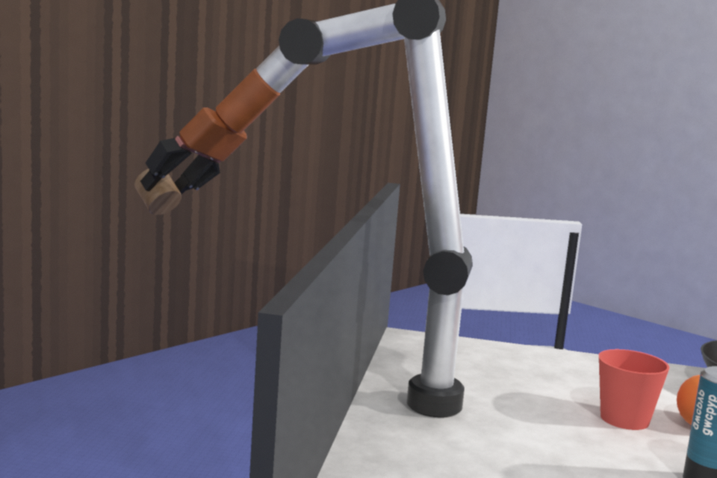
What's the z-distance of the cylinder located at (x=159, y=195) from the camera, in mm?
~1128 millimeters.

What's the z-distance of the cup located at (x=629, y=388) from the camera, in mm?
~1088 millimeters.

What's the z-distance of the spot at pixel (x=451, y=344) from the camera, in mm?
~1093 millimeters.

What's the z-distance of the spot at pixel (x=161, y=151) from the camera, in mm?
~1093 millimeters.

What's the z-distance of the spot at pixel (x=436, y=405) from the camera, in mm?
~1091 millimeters.

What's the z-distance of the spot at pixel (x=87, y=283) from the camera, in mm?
~3281 millimeters.

